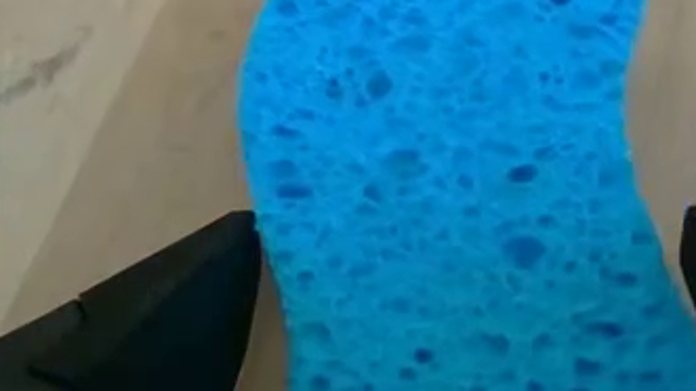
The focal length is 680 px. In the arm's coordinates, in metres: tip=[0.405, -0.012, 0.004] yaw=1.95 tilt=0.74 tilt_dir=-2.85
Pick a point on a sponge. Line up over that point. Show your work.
Sponge: at (451, 150)
Spot straight below the gripper: (465, 231)
Offset right in the picture ≈ -0.004 m
Offset up in the picture ≈ 0.010 m
Picture right, in the arm's axes = (cos(yaw), sin(yaw)) = (cos(1.95), sin(1.95)) = (-0.370, 0.929)
Picture up, in the arm's axes = (-sin(yaw), cos(yaw)) = (-0.929, -0.370)
Move = offset right · picture right + offset up · picture up = -0.004 · (-0.370, 0.929) + 0.010 · (-0.929, -0.370) = (-0.008, -0.007) m
Goal = tip + move = (0.405, -0.012) + (-0.008, -0.007) = (0.397, -0.019) m
Distance to move = √((-0.008)² + (-0.007)²) = 0.011 m
Lined up before moving (within 0.02 m)? 0.011 < 0.02, so yes
